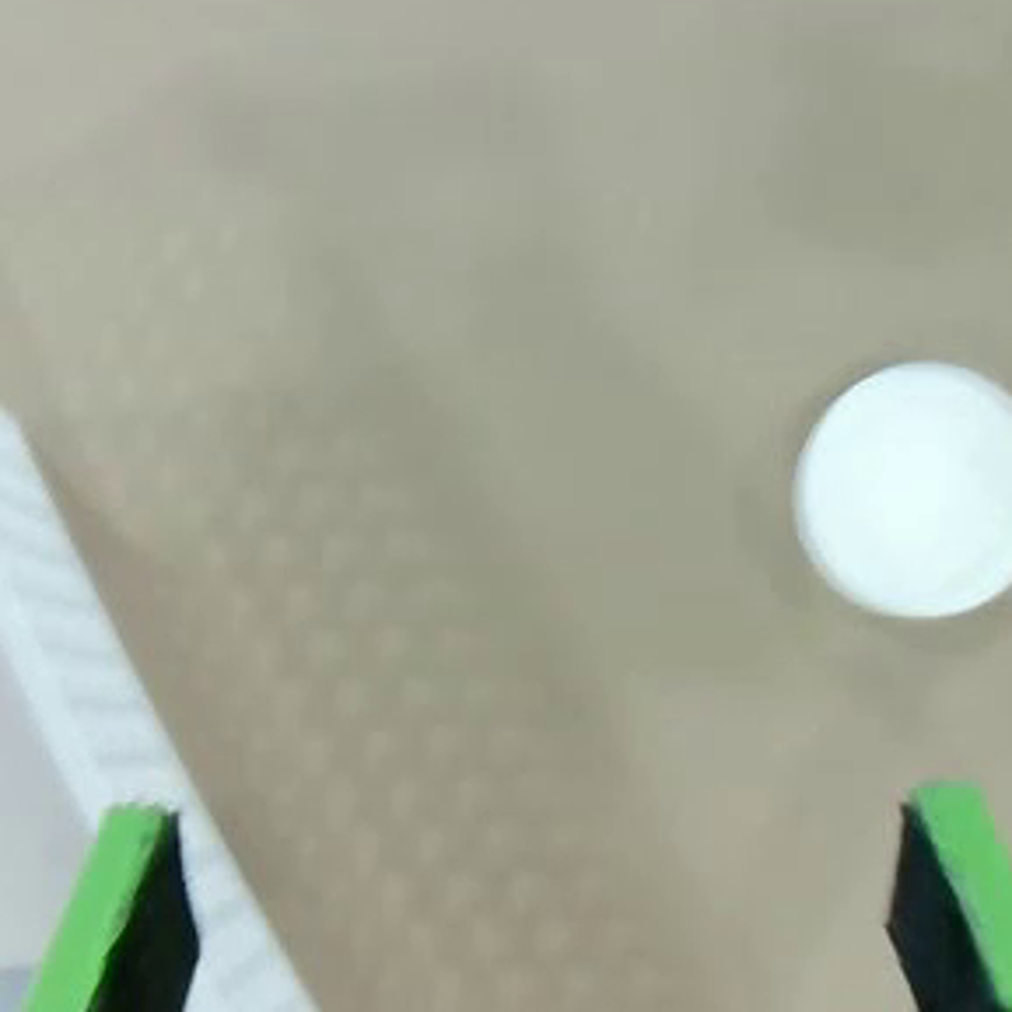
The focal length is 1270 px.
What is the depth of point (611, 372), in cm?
27.7
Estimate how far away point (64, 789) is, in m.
0.264
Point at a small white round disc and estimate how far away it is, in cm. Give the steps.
Pixel: (922, 470)
Endpoints: (924, 365), (924, 614)
Size in pixels = 614 − 365 = 249 px
Physical size ≈ 5.4 cm
Depth = focal length × physical size / size in pixels = 1270 × 5.4 / 249 = 27.5 cm
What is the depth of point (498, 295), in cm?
28.1
